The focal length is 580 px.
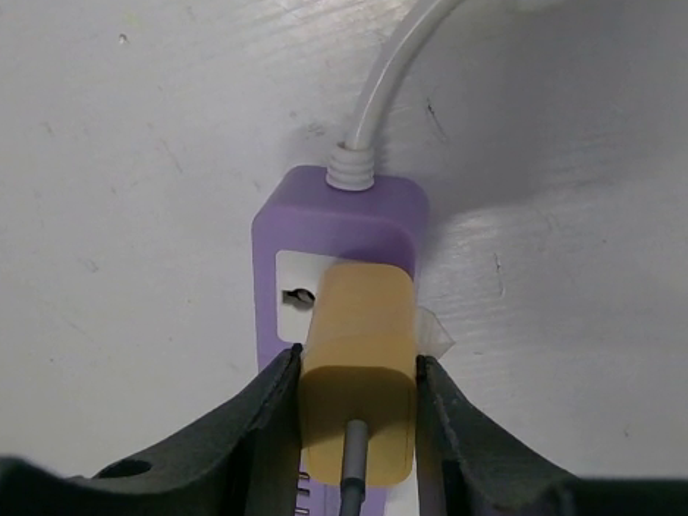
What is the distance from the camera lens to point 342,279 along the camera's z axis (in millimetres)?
149

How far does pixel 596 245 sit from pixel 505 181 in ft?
0.119

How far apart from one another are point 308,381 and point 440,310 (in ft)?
0.285

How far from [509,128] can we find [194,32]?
95 millimetres

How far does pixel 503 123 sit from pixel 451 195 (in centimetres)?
2.7

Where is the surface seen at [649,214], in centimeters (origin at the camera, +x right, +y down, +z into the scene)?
(9.2, -1.3, 16.8)

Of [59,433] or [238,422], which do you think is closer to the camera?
[238,422]

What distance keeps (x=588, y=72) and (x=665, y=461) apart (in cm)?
15.5

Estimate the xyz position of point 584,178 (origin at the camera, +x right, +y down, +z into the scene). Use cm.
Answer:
(7.1, -2.4, 16.7)

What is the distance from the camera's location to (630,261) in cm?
17.7

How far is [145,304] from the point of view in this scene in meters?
0.228

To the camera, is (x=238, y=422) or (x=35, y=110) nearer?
(x=238, y=422)

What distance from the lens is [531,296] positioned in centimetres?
19.0

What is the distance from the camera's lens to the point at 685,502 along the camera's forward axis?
32 millimetres

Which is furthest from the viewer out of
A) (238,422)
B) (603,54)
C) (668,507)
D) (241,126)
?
(241,126)

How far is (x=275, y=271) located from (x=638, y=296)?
11.8cm

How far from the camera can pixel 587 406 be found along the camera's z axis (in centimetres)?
20.7

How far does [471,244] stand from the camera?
0.186m

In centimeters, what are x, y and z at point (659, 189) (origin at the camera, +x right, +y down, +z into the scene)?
(9.3, -2.0, 16.4)

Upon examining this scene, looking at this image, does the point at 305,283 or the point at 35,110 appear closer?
the point at 305,283

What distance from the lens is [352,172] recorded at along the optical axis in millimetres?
167

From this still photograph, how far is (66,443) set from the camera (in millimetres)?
283

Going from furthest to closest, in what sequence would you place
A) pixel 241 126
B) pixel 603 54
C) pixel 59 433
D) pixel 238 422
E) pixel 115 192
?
1. pixel 59 433
2. pixel 115 192
3. pixel 241 126
4. pixel 603 54
5. pixel 238 422
